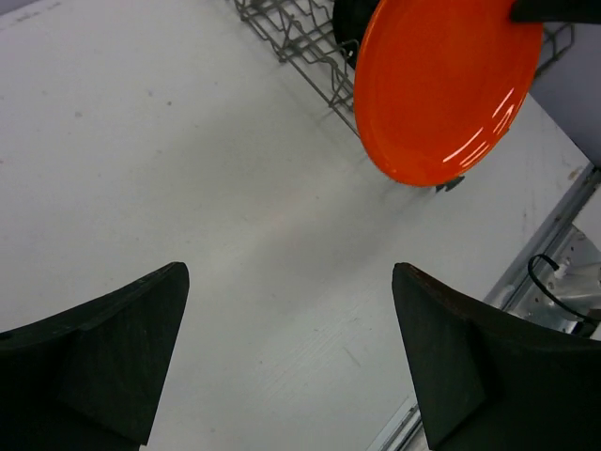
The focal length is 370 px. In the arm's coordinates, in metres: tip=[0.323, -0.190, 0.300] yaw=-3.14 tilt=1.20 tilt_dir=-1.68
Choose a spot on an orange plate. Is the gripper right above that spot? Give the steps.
Orange plate: pixel (441, 89)
Where the gripper would land: (230, 317)
Gap right in the picture ≈ 0.119 m
Gap up in the picture ≈ 0.142 m
Picture right, in the arm's axes = (cos(yaw), sin(yaw)) = (cos(-3.14), sin(-3.14)) = (-1.000, -0.002)
Picture up, in the arm's axes = (-sin(yaw), cos(yaw)) = (0.002, -1.000)
Move = gap right · picture right + gap up · picture up = 0.119 · (-1.000, -0.002) + 0.142 · (0.002, -1.000) = (-0.119, -0.142) m
Goal = tip + move = (0.323, -0.190) + (-0.119, -0.142) = (0.204, -0.332) m
Distance to move = √((-0.119)² + (-0.142)²) = 0.185 m
Lined up (within 0.02 m)? 0.185 ≥ 0.02, so no
